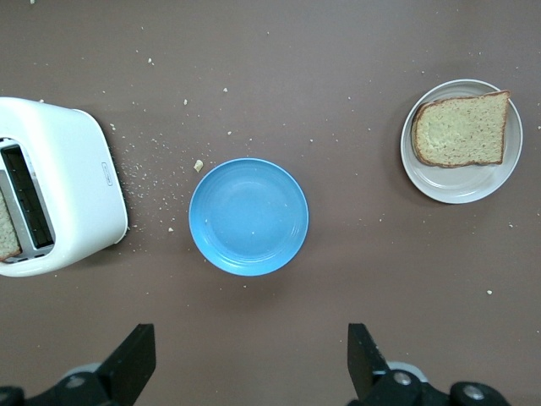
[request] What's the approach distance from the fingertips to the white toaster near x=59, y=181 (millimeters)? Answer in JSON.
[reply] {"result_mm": 251}
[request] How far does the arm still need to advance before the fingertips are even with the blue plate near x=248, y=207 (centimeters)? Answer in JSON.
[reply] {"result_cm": 39.8}
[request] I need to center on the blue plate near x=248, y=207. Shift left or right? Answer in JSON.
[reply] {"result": "left"}
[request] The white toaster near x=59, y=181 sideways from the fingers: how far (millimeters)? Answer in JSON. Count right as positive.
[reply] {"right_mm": -259}
